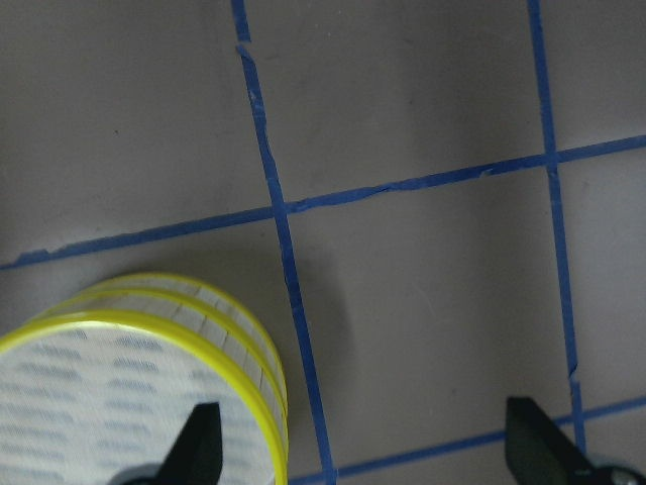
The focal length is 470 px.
the spot at pixel (x=42, y=47)-the spot at pixel (x=611, y=296) closer to camera	The spot at pixel (x=42, y=47)
camera depth of the spot at pixel (x=39, y=392)	0.31 m
greater camera distance (the spot at pixel (x=23, y=102), the spot at pixel (x=539, y=285))	The spot at pixel (x=539, y=285)
distance from the spot at pixel (x=346, y=122) to the spot at pixel (x=611, y=296)	0.29 m
camera depth of the spot at pixel (x=24, y=171)	0.37 m
depth reading for the spot at pixel (x=346, y=122)	0.38 m
